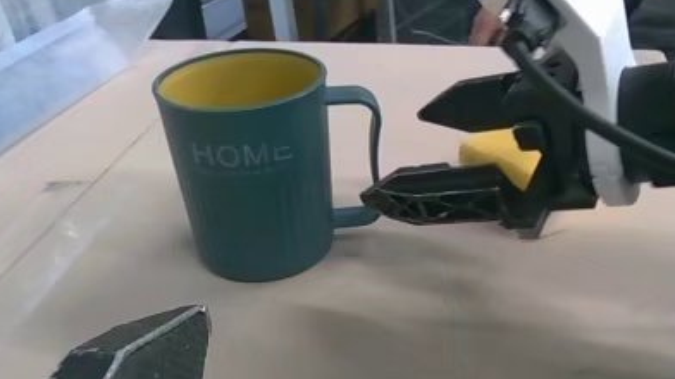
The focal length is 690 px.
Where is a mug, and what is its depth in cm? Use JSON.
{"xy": [257, 164], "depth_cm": 30.0}
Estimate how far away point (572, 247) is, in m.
0.358
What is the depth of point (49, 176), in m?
0.453
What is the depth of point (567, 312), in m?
0.315
